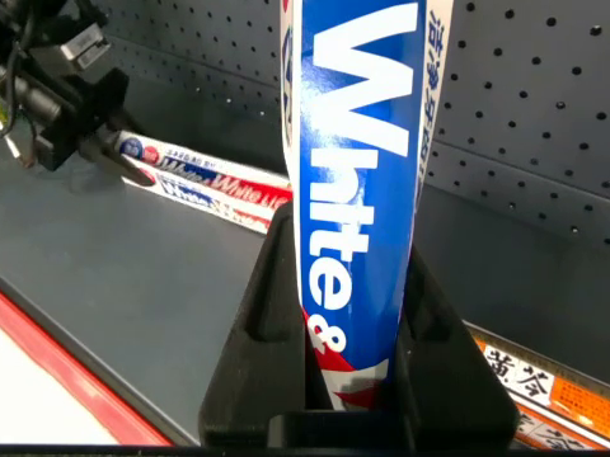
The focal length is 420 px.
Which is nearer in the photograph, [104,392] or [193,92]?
[104,392]

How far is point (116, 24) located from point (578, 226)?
1.680 ft

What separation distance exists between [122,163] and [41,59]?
0.325 feet

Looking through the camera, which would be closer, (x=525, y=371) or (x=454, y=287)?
(x=525, y=371)

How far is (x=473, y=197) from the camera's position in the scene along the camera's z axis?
35.1cm

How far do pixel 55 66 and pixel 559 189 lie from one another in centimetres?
40.2

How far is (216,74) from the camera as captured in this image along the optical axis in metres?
0.435

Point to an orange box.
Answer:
[562, 380]

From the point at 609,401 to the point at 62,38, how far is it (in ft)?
1.389

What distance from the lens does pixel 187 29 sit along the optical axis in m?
0.415

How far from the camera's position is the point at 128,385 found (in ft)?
0.923

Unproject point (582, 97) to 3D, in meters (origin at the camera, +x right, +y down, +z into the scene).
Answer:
(0.171, -0.081, 0.253)

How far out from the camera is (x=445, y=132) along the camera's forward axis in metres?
0.326

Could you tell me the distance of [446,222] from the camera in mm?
343

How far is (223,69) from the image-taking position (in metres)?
0.423

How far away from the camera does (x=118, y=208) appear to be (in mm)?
381

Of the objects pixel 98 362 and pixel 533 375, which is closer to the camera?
pixel 533 375

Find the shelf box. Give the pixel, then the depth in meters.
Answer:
[211, 183], 0.340 meters

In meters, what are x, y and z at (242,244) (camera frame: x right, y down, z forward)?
(-0.051, 0.013, 0.343)
